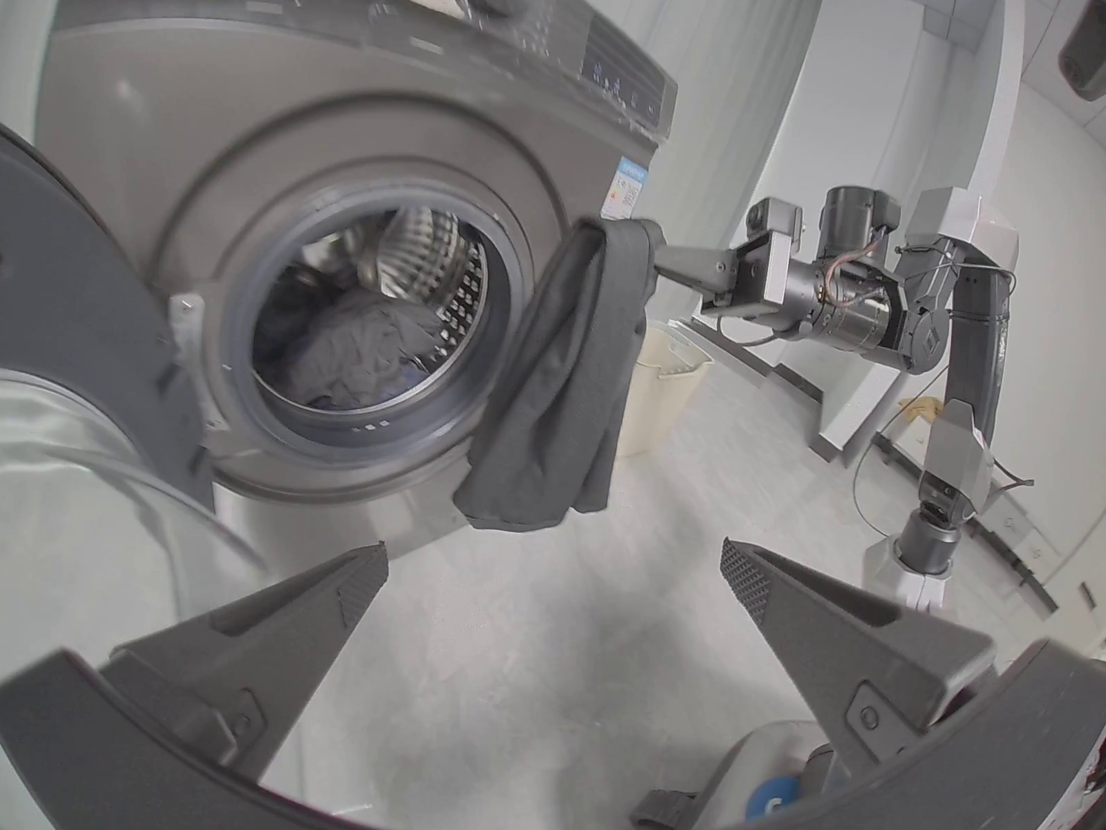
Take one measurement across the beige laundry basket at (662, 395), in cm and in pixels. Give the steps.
Real span ≈ 37.7 cm
Edge pixels: (644, 451), (681, 337)
Span in pixels = √((681 - 644)² + (451 - 337)²) = 120 px
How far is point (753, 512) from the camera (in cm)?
102.5
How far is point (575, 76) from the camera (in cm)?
27.3
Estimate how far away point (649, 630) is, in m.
0.606
